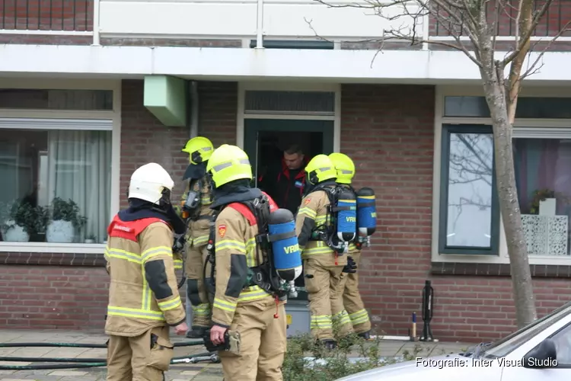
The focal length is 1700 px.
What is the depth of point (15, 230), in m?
20.578
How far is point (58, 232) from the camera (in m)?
20.516
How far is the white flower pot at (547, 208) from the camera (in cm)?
1981.2
